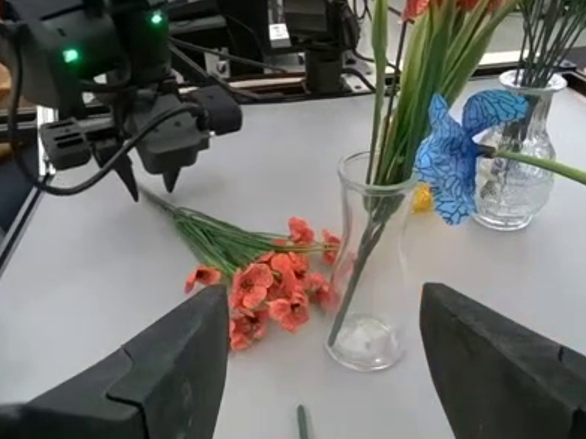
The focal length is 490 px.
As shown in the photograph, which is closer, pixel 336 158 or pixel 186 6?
pixel 336 158

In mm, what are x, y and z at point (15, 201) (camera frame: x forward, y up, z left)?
(1109, 42, 649)

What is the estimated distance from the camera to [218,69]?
2.958ft

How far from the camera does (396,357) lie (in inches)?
13.23

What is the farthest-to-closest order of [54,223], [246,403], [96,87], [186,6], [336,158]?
[186,6] > [336,158] > [54,223] > [96,87] > [246,403]

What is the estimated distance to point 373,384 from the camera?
0.32m

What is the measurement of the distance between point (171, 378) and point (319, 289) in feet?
1.06

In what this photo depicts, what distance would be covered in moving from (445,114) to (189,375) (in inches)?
3.45

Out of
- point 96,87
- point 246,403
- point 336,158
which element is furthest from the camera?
point 336,158

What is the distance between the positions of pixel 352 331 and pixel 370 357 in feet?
0.07

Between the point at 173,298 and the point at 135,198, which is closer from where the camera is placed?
the point at 173,298

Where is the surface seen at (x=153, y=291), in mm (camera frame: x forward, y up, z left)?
(398, -60, 116)

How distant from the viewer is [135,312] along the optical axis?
1.243ft

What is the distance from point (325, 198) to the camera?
1.642 ft

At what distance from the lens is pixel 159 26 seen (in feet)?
1.22

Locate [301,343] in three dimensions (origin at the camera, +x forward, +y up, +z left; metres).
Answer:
(0.349, -0.090, -0.006)

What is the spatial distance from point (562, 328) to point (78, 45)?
1.299ft

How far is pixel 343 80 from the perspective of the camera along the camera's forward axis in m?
0.70

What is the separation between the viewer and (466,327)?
84 millimetres

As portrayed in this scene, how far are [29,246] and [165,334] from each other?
442 millimetres

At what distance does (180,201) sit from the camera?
505 mm

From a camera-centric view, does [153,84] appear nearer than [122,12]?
No

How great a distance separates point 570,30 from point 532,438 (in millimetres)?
371
